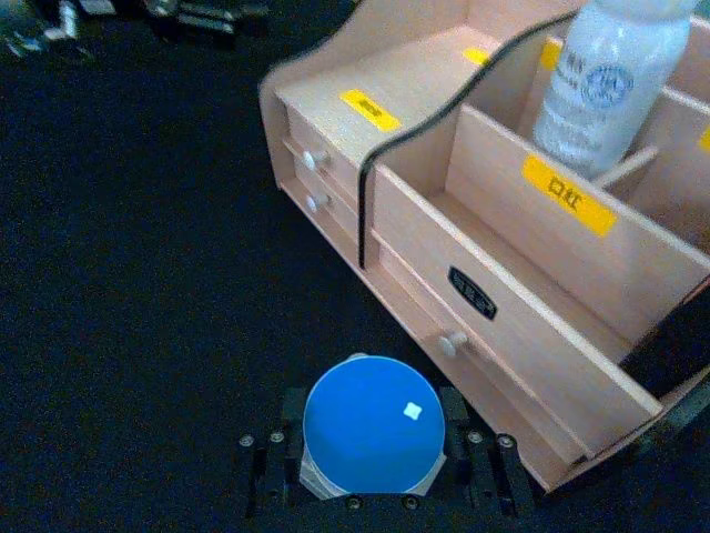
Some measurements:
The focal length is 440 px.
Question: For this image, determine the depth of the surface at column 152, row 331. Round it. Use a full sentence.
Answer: The camera sees the surface at column 152, row 331 at a depth of 11 inches.

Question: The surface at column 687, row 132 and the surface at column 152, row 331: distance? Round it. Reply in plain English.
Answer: Straight-line distance, the surface at column 687, row 132 to the surface at column 152, row 331: 12 inches.

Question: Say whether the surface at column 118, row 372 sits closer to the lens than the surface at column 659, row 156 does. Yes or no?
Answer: No

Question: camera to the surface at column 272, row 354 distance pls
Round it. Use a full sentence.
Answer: From where the picture was taken, the surface at column 272, row 354 is about 10 inches away.

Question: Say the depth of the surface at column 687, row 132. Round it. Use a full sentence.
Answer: The depth of the surface at column 687, row 132 is 8 inches.

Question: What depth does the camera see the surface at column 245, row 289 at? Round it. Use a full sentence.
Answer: By my estimate, the surface at column 245, row 289 is 11 inches from the camera.

